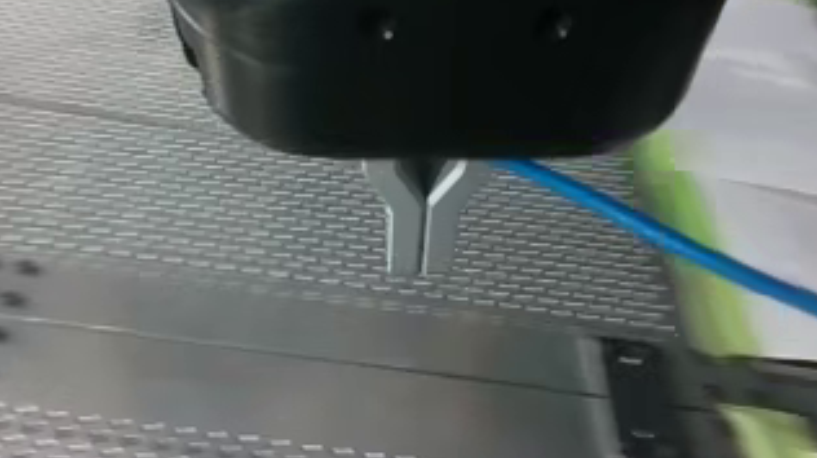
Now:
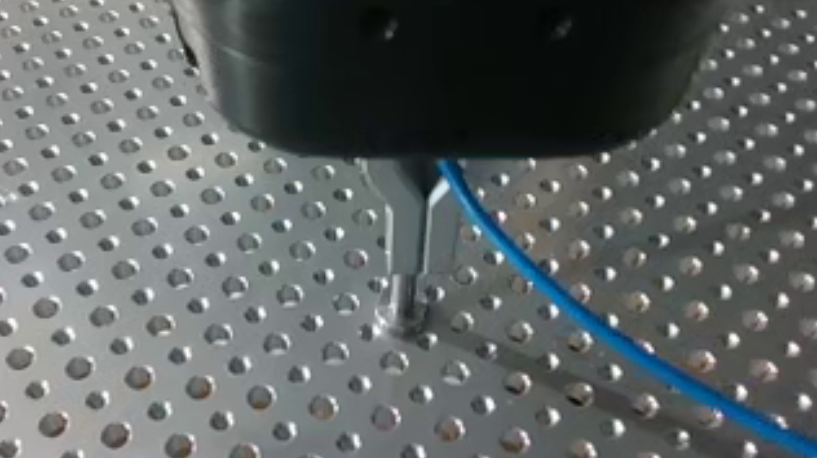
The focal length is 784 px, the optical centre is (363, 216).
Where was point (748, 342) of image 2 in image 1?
out of view
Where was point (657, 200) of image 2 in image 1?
out of view
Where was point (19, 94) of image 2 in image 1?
out of view
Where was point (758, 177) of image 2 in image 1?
out of view
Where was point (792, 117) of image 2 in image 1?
out of view
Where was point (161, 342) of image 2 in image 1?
out of view
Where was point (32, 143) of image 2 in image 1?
out of view
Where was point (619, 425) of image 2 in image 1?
out of view
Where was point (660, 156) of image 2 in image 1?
out of view
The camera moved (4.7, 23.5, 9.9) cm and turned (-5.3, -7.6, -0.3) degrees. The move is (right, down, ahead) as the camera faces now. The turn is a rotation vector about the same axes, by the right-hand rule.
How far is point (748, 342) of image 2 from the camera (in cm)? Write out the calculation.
Match in image 1: out of view, so can't triangulate
Depth by eye ≈ 26.8 cm
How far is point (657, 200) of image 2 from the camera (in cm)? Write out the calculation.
Match in image 1: out of view, so can't triangulate
Depth by eye ≈ 30.9 cm
